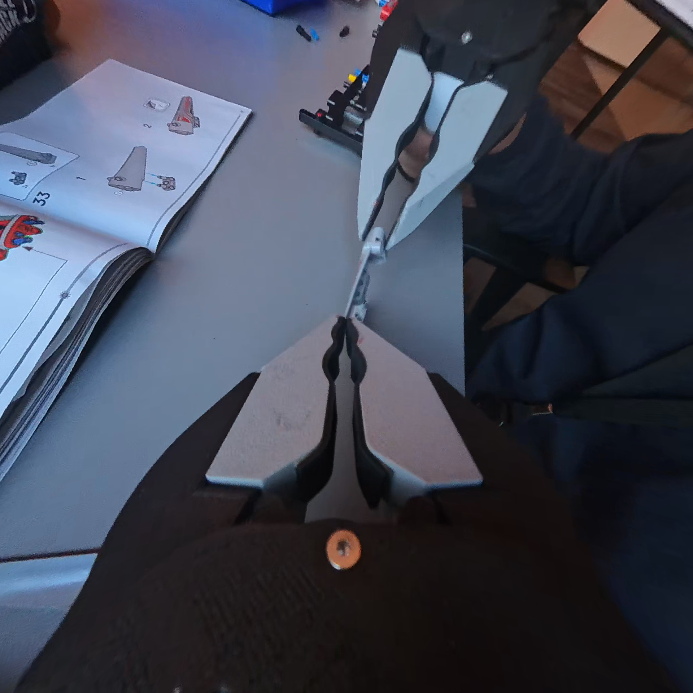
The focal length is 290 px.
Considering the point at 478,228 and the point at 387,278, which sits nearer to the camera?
the point at 387,278

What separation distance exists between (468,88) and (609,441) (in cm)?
23.3

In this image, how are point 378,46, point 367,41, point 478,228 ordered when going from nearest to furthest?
point 378,46
point 478,228
point 367,41

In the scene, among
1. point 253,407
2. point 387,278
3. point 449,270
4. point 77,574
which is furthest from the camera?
point 449,270

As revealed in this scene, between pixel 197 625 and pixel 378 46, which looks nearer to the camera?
pixel 197 625

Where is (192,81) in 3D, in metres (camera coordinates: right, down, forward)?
(-0.148, -0.254, 0.279)

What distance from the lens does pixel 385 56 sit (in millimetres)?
162

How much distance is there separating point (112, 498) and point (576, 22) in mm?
1400

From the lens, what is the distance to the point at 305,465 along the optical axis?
6.8 centimetres

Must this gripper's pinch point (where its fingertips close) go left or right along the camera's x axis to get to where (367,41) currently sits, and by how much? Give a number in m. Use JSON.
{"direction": "right", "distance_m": 0.031}

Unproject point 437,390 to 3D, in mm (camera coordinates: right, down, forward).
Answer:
(28, 13, 89)

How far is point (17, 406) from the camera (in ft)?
0.42

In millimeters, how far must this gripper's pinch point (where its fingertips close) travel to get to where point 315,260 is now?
87

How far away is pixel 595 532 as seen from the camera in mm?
176

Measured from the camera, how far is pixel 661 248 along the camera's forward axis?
213mm

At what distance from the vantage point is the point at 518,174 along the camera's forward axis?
278 mm

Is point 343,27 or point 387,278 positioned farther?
point 343,27

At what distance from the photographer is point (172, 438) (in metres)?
0.14

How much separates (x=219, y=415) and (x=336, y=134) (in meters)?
0.30

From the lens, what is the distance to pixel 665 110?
3.59 meters

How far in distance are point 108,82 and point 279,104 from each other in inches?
5.72

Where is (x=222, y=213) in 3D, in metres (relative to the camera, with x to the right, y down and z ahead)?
(-0.092, -0.099, 0.216)

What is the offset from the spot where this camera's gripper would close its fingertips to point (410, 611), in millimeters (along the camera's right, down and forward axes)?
(10, 54, -109)

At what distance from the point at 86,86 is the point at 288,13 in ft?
1.08

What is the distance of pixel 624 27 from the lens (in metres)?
3.44

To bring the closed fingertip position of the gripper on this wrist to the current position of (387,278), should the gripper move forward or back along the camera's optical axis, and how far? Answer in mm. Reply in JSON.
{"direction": "forward", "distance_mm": 78}

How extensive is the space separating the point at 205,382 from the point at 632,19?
6018 mm
